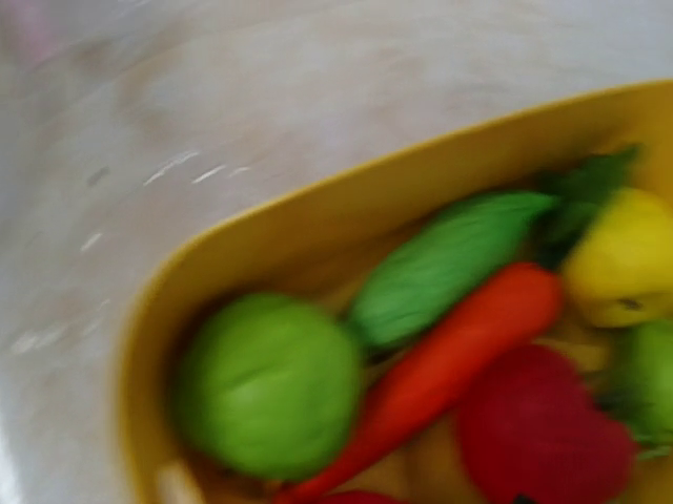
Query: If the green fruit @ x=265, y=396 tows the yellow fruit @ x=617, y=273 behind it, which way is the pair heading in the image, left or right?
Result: left
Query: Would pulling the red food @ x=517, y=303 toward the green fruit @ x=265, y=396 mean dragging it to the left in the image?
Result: yes
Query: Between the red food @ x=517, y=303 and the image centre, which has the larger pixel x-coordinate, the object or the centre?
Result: the object
